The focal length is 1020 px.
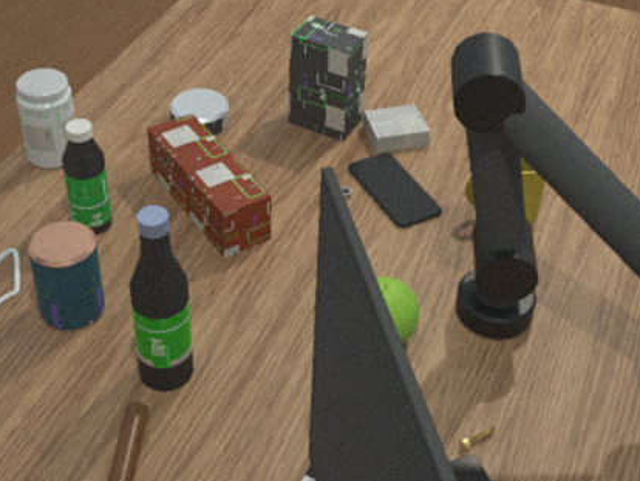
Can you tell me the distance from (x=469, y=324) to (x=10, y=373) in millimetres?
523

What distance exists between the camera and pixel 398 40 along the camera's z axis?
5.576 feet

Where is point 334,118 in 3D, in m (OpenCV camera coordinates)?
(0.021, -0.176, 1.467)

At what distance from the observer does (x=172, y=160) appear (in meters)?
1.334

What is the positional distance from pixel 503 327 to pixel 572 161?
26.4cm

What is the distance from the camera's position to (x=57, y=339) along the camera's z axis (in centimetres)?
119.6

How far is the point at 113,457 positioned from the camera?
1.060 m

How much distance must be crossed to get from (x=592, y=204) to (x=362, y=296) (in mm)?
462

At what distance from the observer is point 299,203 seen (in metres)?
1.384

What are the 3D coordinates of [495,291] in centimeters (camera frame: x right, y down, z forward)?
(20.1, 5.8, 116.9)

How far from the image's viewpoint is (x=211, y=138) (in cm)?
136.2

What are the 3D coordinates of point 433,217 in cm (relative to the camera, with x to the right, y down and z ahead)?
(15.2, -3.1, 136.7)

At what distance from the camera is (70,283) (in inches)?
45.35

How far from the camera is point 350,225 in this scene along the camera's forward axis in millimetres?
656

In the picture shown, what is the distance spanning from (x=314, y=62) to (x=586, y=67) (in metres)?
0.510

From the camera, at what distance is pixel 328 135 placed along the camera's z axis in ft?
4.899
